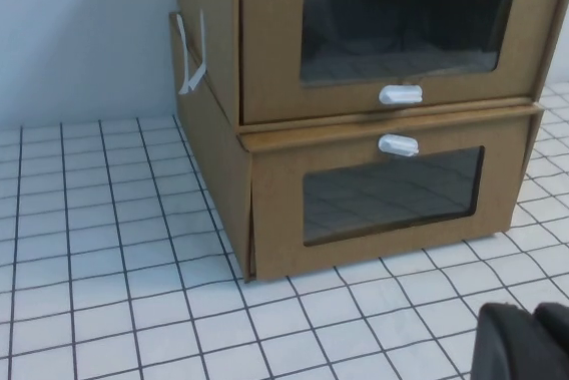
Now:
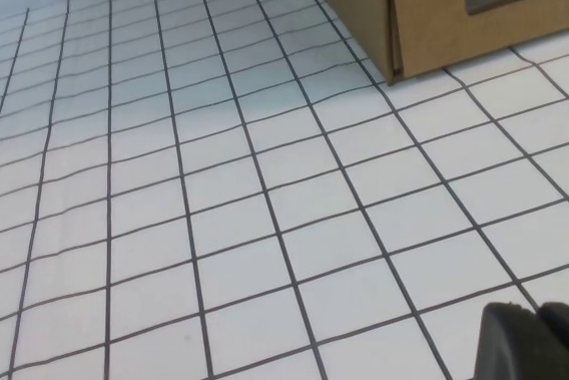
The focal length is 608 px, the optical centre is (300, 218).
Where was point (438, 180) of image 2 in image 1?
[268, 376]
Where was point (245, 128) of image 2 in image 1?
[130, 304]
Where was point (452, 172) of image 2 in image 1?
[278, 370]
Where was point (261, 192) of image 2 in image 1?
[137, 368]
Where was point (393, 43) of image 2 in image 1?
[251, 257]
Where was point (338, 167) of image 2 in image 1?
[198, 353]
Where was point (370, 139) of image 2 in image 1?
[225, 331]
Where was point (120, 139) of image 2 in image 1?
[23, 298]
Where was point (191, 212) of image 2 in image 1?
[79, 379]
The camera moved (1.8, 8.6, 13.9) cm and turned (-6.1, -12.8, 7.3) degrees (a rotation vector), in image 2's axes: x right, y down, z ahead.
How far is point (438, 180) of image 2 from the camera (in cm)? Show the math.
Match in image 1: (268, 376)
Lens distortion: small
Without the rotation = (268, 376) rotated by (6.1, 12.8, -7.3) degrees = (420, 305)
Shift in y = 305 − 180 = 125 px
Pixels from centre = 305 − 218 = 87 px
Depth = (focal length × move down − pixels from centre × move ahead) ÷ shift = (608 × 8.6 − 87 × 13.9) ÷ 125 = (5228.8 − 1209.3) ÷ 125 = 4019.5 ÷ 125 = 32.2 cm
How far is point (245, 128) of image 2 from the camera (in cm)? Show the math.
Match in image 1: (130, 304)
Lens distortion: small
Without the rotation = (130, 304) rotated by (6.1, 12.8, -7.3) degrees = (278, 248)
Shift in y = 248 − 128 = 120 px
Pixels from centre = 248 − 218 = 30 px
Depth = (focal length × move down − pixels from centre × move ahead) ÷ shift = (608 × 8.6 − 30 × 13.9) ÷ 120 = (5228.8 − 417) ÷ 120 = 4811.8 ÷ 120 = 40.1 cm
